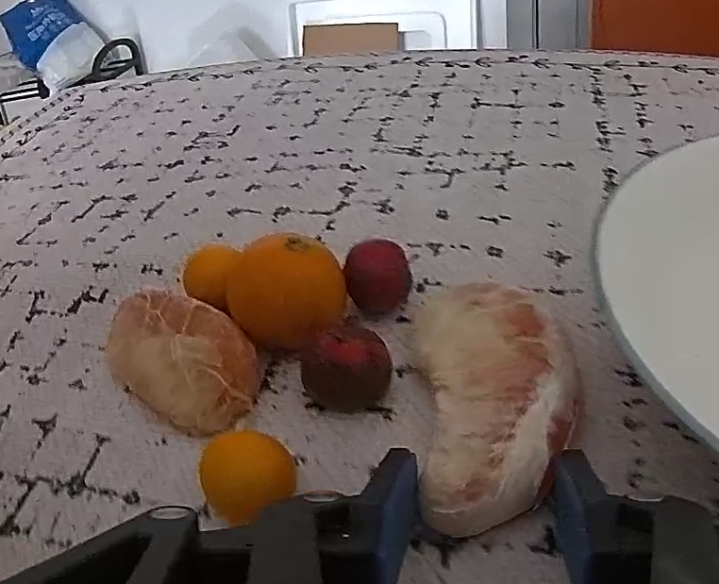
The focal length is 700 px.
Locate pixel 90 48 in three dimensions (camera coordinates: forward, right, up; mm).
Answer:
(1757, -761, 653)

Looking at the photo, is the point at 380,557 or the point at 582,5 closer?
the point at 380,557

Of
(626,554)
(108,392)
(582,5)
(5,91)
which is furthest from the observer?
(5,91)

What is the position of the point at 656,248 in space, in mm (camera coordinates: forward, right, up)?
(196, 87, 13)

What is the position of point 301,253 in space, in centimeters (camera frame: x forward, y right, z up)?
(21.6, -1.8, 1.2)

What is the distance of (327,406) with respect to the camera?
0.200 m

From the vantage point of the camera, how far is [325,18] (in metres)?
1.659

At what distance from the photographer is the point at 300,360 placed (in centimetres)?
22.3

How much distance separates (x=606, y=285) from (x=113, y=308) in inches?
7.11

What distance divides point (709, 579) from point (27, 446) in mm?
201

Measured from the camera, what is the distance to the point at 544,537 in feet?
0.504

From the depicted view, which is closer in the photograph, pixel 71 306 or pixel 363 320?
pixel 363 320

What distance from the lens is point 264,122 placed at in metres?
0.396

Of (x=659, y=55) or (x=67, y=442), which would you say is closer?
(x=67, y=442)

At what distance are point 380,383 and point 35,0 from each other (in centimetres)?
196.3

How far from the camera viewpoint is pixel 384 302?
22.8 centimetres

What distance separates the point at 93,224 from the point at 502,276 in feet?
0.628

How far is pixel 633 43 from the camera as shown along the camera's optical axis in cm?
57.7

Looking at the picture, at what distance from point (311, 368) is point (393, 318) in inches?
1.73

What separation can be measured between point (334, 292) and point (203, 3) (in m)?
1.757

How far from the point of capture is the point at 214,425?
198 millimetres

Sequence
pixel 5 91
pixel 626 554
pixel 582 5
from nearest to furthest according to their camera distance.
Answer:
pixel 626 554 < pixel 582 5 < pixel 5 91

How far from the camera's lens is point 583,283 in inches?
9.09
